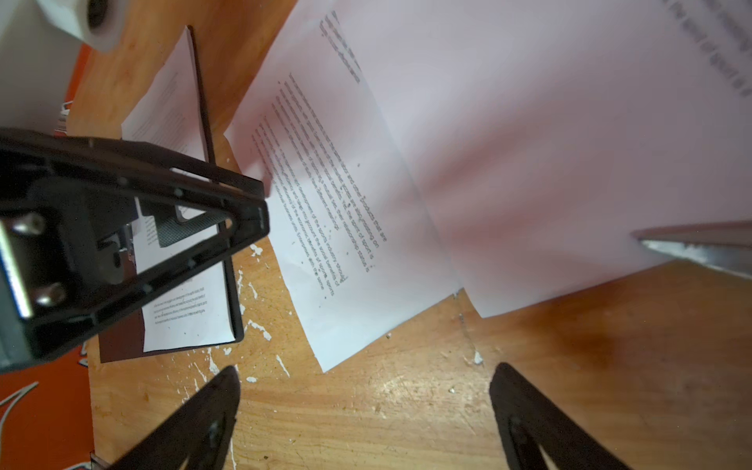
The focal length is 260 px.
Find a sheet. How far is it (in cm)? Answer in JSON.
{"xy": [361, 255], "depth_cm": 16.0}
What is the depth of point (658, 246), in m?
0.09
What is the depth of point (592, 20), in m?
0.10
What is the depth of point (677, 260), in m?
0.09
